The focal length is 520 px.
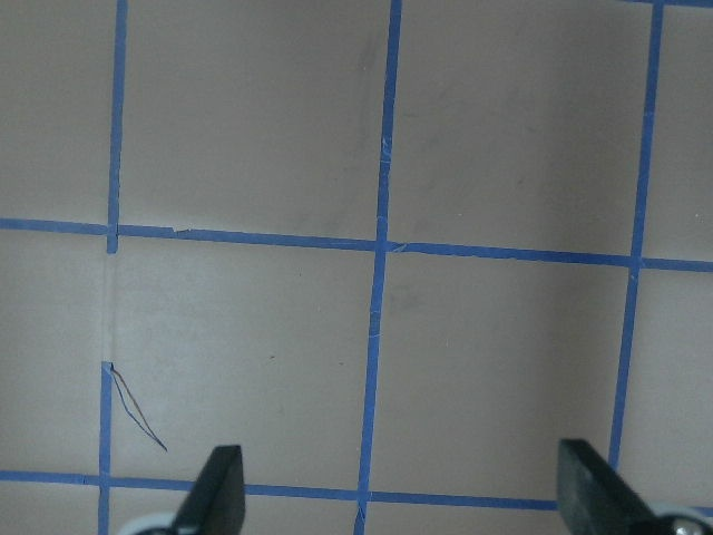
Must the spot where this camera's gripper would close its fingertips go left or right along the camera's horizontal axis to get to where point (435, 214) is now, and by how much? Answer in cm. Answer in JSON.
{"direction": "right", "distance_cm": 5.9}

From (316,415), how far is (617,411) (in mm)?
288

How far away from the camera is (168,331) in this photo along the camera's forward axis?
0.484 m

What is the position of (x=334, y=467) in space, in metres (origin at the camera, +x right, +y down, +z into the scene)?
(-0.023, 0.191, 0.496)

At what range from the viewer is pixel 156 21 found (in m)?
0.462

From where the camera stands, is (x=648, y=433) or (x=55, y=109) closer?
(x=55, y=109)

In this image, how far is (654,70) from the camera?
0.471 meters

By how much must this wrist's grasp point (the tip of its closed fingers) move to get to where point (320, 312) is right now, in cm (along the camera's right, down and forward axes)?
(-4.8, -1.6, 32.4)

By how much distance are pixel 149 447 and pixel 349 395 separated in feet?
0.643

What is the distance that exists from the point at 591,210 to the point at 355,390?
277 millimetres

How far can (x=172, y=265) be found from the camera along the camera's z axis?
479 millimetres

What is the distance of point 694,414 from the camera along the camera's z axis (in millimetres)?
498

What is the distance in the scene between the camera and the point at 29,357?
484 mm

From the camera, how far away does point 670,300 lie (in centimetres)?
48.9

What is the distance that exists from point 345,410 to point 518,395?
165 millimetres

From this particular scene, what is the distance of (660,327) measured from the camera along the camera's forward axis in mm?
490

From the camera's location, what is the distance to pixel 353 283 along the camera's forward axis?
48.3 cm

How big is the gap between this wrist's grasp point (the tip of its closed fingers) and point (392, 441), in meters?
0.353

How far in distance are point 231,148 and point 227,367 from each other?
20.2 cm

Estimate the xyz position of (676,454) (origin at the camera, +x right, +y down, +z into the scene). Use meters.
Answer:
(0.309, 0.181, 0.500)

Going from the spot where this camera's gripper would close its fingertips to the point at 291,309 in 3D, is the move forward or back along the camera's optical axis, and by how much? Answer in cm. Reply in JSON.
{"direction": "forward", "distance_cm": 32.4}

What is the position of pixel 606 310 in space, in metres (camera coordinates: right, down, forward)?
(0.234, 0.040, 0.488)

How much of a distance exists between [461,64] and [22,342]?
480 millimetres
